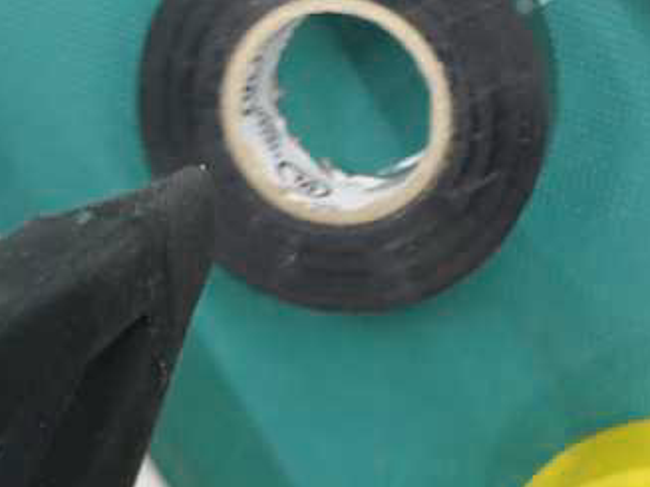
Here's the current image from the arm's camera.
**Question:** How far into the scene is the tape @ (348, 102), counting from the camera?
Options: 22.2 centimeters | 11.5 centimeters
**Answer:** 22.2 centimeters

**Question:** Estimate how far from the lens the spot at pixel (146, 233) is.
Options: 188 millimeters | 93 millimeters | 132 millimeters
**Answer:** 132 millimeters

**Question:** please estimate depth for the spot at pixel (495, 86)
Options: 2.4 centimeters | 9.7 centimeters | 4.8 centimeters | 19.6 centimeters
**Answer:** 19.6 centimeters

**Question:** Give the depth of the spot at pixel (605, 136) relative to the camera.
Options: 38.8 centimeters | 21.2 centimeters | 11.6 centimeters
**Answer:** 21.2 centimeters

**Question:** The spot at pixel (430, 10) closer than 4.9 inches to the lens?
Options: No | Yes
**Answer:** No

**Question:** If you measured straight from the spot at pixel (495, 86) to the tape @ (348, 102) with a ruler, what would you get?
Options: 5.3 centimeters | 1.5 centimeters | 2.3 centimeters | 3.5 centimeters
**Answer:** 3.5 centimeters

